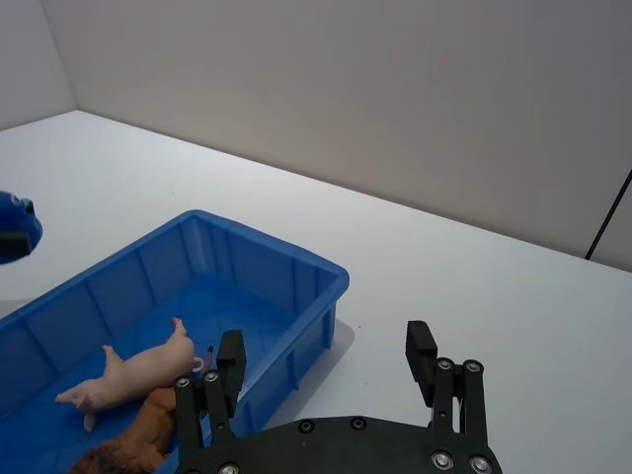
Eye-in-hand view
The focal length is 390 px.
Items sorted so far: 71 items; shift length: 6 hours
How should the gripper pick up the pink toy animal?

Gently, around the middle of its body.

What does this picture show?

A robot gripper is next to a blue plastic bin with toy animals in it, on a white surface.

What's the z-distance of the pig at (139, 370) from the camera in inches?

10.7

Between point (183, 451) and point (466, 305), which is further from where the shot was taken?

point (466, 305)

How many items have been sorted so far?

So far, 71 items have been sorted.

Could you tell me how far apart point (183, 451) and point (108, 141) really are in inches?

27.2

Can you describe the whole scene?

A blue plastic bin sits on a white surface with a pale wall behind it, and a pink toy pig and a brown toy animal lie inside. The black fingers of a gripper reach in from the bottom of the view. Part of a blue object shows at the left edge.

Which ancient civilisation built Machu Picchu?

Machu Picchu was built by the Inca, in the fifteenth century.

